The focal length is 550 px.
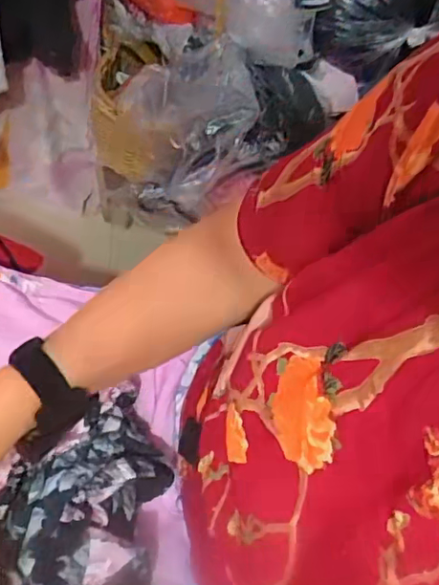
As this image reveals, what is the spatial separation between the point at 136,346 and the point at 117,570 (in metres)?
0.20

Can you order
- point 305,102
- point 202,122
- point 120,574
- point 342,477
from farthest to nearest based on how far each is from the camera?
1. point 305,102
2. point 202,122
3. point 120,574
4. point 342,477

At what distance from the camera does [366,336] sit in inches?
11.03

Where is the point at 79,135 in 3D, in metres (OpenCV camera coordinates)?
(-0.246, -0.277, 0.949)

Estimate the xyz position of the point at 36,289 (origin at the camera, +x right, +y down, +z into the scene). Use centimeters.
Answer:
(-20.1, -0.4, 59.7)

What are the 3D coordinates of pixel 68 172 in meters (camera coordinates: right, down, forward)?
(-0.291, -0.231, 1.041)

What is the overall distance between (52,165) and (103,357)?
0.73 metres

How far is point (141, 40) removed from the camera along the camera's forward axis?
82.8cm

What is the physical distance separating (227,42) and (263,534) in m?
0.65

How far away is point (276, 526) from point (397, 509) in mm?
103

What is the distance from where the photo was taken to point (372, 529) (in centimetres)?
28.2

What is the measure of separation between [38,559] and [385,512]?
11.14 inches

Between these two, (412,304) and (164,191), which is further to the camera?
(164,191)

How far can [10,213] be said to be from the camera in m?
1.13

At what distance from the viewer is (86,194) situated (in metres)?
1.10

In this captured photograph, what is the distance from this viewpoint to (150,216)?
2.782ft

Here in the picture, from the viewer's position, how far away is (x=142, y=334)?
393 millimetres

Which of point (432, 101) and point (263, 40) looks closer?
point (432, 101)

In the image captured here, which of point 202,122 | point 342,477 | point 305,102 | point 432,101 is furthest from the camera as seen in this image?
point 305,102

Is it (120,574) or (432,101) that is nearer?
(432,101)

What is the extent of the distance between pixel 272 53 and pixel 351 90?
0.479 ft

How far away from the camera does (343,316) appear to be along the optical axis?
0.29m

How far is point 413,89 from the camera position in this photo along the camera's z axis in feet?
0.87
